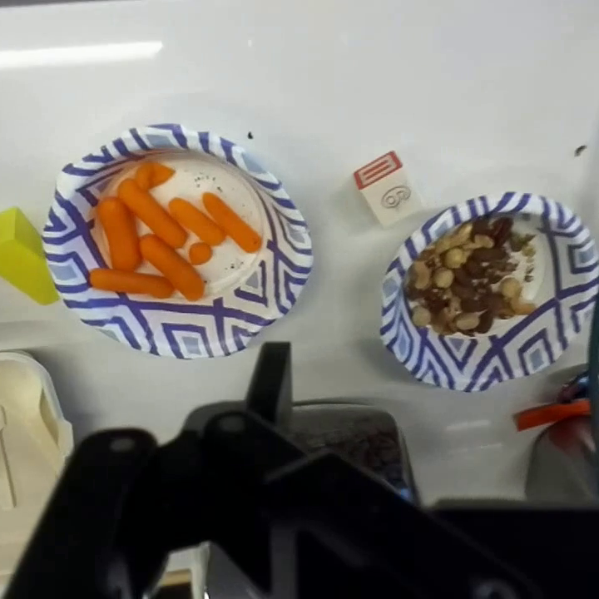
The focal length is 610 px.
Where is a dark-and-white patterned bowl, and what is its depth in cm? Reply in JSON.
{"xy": [462, 363], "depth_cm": 44.0}
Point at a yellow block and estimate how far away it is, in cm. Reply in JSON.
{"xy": [7, 242], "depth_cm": 34.9}
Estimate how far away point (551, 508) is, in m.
0.096
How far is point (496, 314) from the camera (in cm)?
44.7
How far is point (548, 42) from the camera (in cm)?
35.3
